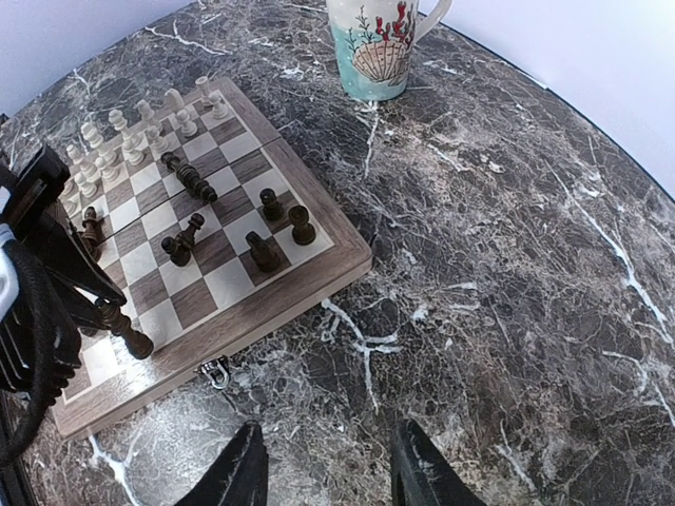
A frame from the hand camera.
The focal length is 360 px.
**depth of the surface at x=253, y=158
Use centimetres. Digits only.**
30.7

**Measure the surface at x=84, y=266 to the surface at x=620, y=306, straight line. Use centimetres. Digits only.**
39.1

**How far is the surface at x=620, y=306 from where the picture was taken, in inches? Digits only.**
9.4

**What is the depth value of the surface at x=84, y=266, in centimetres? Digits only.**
16.5

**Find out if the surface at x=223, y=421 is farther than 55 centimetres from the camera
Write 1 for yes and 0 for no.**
0

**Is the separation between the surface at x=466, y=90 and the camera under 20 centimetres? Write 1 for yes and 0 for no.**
0

